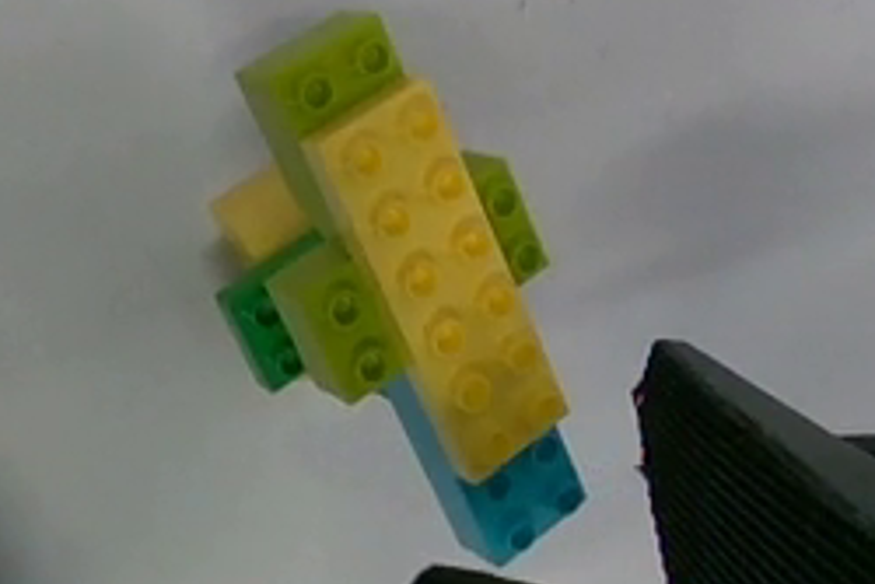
> On a mirror-reversed display of this view, which side of the blue brick near (502, 515) would the green brick near (330, 305) show up on, right or left?
right
> To spot the green lego near (243, 305) near the beginning of an edge-to-edge sweep of the photo, should the sweep begin at the right or left edge?
left
> If the robot kept only the right half of the image, would the green lego near (243, 305) still be visible?
no
> If the blue brick near (502, 515) and the green brick near (330, 305) swapped places, which way would the blue brick near (502, 515) have to move across the image, right or left?
left
